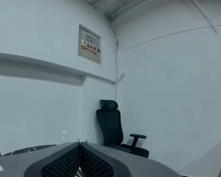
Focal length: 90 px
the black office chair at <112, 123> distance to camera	1184 mm
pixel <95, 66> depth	1189 mm
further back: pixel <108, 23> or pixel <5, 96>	pixel <108, 23>
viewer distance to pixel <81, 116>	1049 mm
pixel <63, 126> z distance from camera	839 mm
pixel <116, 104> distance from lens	1358 mm
